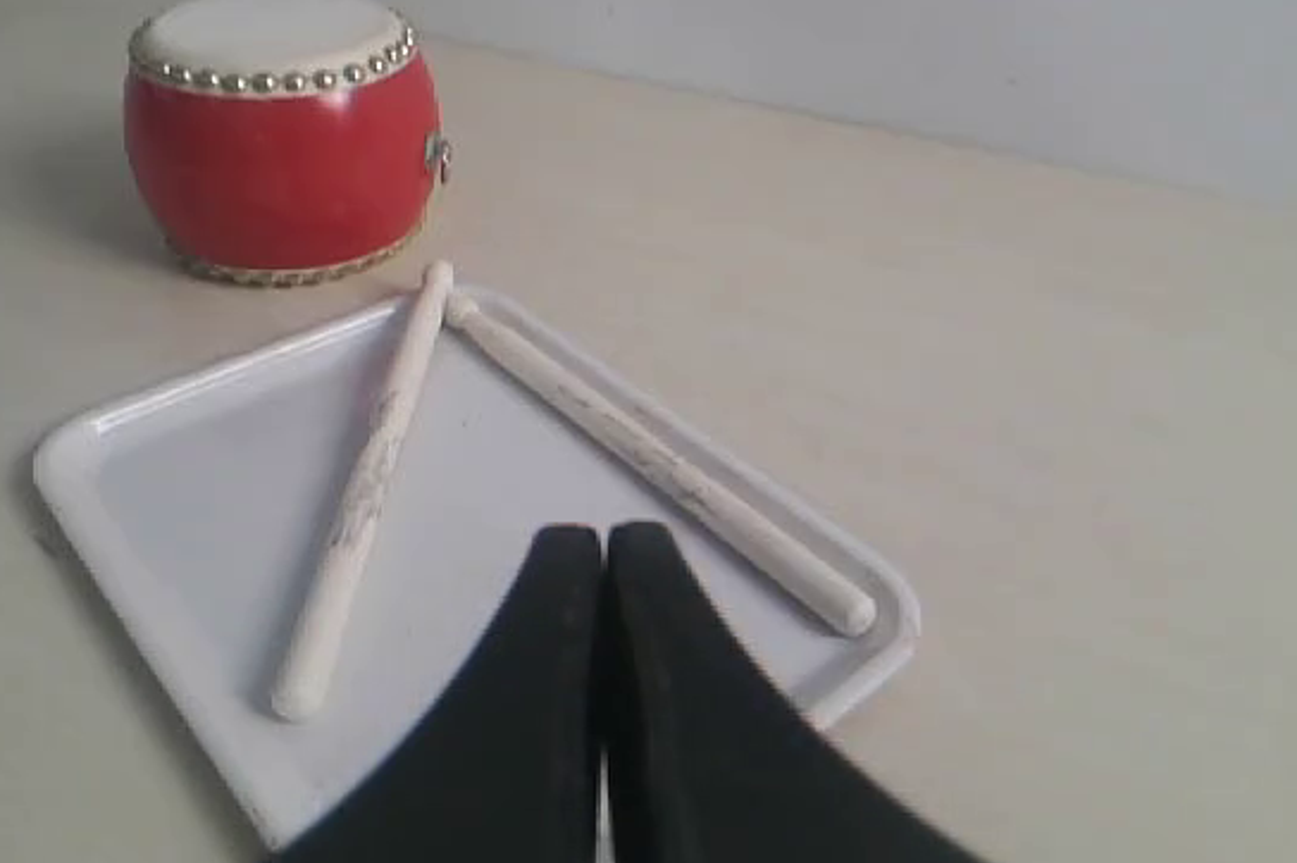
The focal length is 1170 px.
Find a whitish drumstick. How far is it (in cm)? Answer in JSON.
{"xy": [790, 563], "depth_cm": 37.5}
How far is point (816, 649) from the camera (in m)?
0.35
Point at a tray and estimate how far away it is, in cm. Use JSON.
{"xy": [191, 492], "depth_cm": 40.6}
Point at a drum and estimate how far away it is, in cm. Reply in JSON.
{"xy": [287, 146], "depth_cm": 48.6}
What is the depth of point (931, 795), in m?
0.32
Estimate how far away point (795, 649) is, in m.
0.35
